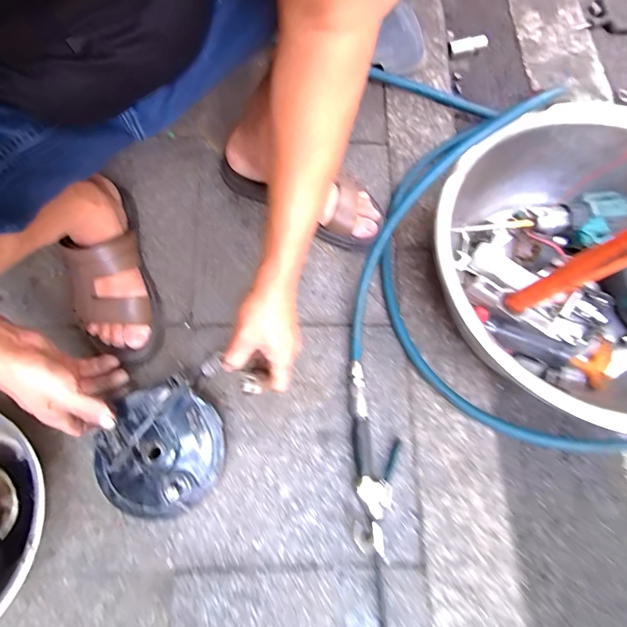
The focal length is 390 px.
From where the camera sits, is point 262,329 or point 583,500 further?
point 583,500

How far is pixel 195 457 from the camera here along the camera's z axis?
0.45 metres

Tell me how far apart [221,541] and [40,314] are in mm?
390

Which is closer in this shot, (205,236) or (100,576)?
(100,576)

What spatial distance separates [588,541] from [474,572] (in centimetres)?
14.9

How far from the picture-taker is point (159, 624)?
1.448 feet

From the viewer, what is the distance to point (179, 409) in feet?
1.51

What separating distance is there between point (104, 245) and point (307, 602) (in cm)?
49.6

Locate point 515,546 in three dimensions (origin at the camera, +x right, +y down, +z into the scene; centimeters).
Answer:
(25.1, 29.0, 48.1)

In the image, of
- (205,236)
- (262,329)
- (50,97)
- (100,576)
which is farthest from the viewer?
(205,236)

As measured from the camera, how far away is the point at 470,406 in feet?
1.65

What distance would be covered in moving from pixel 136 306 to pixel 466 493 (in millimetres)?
494

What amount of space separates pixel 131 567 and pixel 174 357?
0.833 ft

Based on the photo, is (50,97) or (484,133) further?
(484,133)

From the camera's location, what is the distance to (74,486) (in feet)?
1.58

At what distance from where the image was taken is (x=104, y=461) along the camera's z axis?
1.451 ft

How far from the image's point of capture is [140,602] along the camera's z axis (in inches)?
17.64

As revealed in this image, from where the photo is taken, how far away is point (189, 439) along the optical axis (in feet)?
1.49

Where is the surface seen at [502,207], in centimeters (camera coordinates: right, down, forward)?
(30.5, -17.2, 62.5)

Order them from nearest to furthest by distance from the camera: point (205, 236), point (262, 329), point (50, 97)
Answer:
point (50, 97) < point (262, 329) < point (205, 236)

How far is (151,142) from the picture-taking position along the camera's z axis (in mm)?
607

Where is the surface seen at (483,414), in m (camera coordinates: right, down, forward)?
(0.219, 0.130, 0.497)

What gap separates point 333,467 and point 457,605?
20.9 centimetres
